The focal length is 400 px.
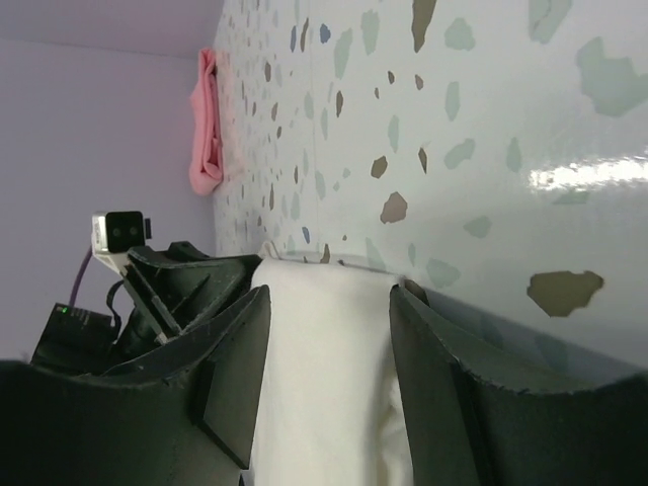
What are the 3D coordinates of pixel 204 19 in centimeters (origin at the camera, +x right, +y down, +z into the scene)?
(-19.8, -35.5, 61.0)

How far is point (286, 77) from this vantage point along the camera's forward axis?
279mm

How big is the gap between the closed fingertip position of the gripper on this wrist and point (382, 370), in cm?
3.8

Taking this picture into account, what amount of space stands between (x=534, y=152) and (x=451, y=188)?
0.105 feet

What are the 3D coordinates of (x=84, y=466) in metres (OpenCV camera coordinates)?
(-0.029, 0.025, 0.045)

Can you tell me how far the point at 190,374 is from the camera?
7.1 cm

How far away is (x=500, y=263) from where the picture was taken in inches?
4.29

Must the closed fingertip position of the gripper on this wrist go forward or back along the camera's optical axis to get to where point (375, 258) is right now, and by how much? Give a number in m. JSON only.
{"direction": "forward", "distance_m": 0.027}

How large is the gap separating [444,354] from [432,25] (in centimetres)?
10.5

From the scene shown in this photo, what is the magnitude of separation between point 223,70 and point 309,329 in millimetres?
460

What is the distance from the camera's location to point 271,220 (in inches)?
13.72

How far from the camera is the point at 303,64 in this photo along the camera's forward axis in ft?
0.80

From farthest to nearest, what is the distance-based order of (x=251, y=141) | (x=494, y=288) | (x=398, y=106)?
1. (x=251, y=141)
2. (x=398, y=106)
3. (x=494, y=288)

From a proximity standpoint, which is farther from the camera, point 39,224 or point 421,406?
point 39,224

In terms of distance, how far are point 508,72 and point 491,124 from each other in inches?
0.52

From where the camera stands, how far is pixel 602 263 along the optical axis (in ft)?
0.27

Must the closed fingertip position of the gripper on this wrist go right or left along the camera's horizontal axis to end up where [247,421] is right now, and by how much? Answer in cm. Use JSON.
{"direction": "left", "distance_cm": 2.3}

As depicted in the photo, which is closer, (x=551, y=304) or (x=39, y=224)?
(x=551, y=304)

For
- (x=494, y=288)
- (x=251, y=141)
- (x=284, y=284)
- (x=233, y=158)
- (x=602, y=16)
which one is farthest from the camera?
(x=233, y=158)

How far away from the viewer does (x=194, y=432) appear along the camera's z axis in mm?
71

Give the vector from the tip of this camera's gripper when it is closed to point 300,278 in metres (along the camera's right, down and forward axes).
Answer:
(-0.018, 0.000, 0.088)

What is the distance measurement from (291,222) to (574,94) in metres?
0.23

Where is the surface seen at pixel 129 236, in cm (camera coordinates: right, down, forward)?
(-20.6, -1.3, 40.2)

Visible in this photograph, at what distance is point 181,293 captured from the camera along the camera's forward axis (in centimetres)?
35.5

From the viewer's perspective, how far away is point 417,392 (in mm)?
104

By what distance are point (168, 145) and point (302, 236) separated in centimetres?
62.5

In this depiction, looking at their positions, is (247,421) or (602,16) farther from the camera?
(247,421)
